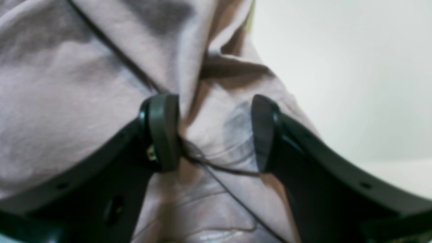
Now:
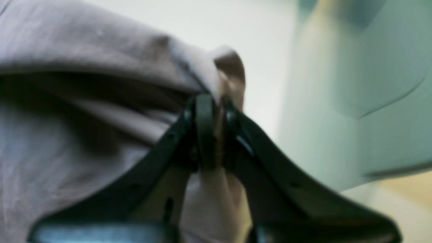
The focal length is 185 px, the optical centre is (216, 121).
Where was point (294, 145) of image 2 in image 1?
out of view
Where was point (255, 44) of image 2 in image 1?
out of view
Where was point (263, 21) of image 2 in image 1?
out of view
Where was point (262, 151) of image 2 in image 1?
on the gripper
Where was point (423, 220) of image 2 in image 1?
out of view
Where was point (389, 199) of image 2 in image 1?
out of view
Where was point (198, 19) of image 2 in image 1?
out of view
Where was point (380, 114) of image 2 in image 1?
out of view
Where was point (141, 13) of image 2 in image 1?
out of view
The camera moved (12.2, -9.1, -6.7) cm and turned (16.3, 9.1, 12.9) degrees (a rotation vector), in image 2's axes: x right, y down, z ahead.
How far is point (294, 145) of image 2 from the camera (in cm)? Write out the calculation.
In image 1: out of view, so can't triangulate
Estimated depth ≈ 26.9 cm
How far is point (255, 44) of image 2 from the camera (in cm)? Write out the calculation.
In image 1: out of view, so can't triangulate
Estimated depth ≈ 32.8 cm
